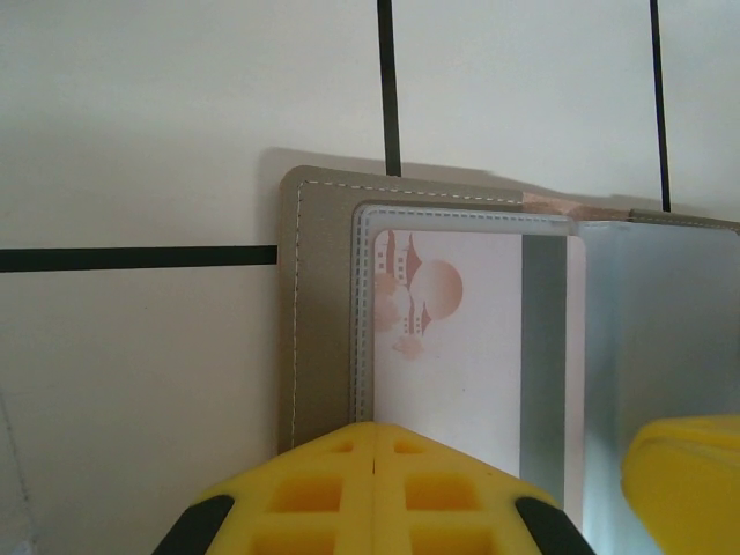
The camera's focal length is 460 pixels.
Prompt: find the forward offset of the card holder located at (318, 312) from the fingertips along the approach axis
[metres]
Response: 0.011 meters

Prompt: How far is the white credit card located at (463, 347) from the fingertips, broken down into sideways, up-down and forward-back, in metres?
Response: right 0.019 meters, up 0.015 meters, forward 0.014 meters

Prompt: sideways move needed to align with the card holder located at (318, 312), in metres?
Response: left 0.011 meters

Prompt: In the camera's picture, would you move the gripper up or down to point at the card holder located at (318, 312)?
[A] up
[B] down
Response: [A] up

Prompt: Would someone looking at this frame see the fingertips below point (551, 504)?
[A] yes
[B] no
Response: [B] no

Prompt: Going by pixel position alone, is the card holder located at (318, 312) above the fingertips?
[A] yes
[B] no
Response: [A] yes

